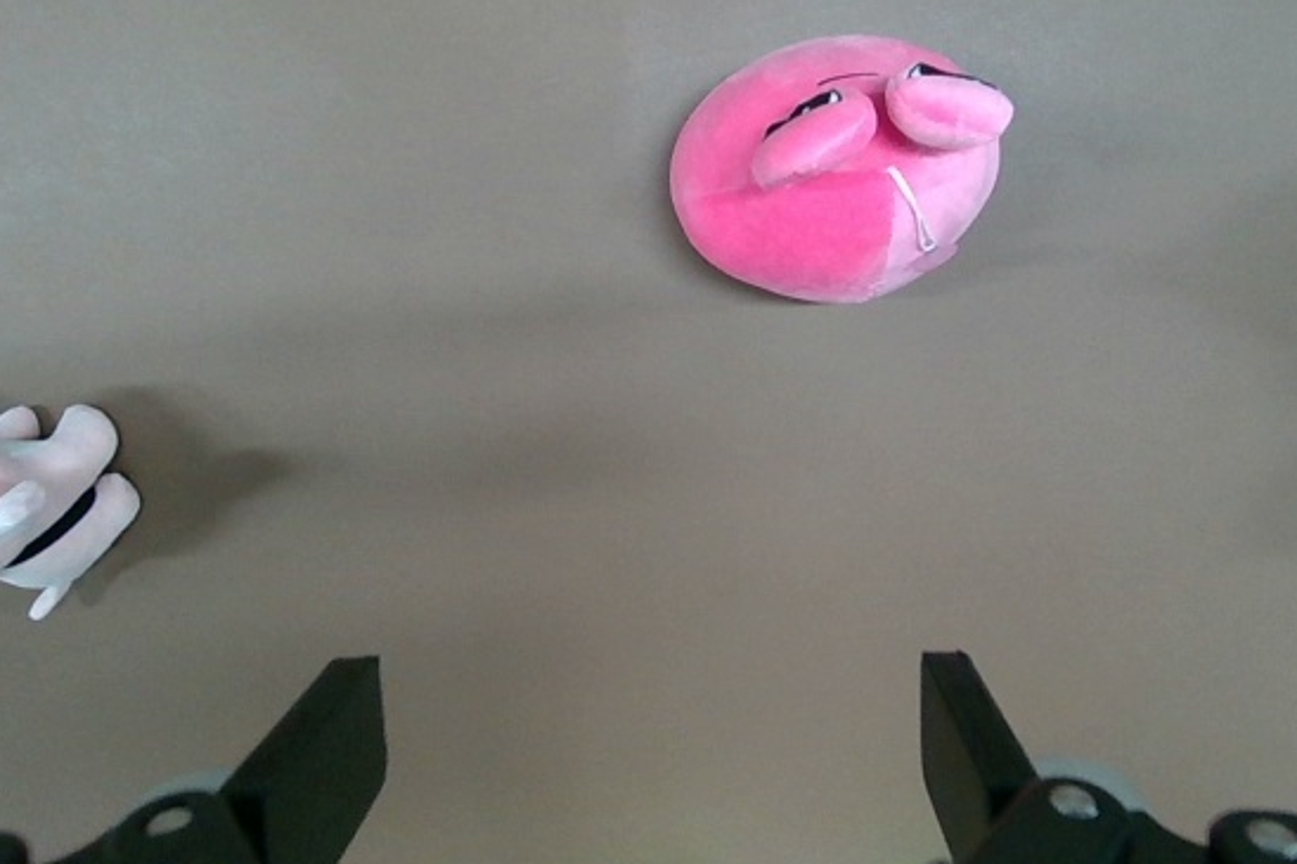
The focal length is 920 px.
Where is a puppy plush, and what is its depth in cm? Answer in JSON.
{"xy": [27, 498], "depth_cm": 51.3}
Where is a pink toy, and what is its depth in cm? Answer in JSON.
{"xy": [839, 178], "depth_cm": 46.8}
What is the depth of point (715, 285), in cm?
62.1
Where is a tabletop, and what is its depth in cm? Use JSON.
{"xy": [427, 119], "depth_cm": 60.2}
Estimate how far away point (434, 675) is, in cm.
66.6
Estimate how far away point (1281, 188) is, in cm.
61.1
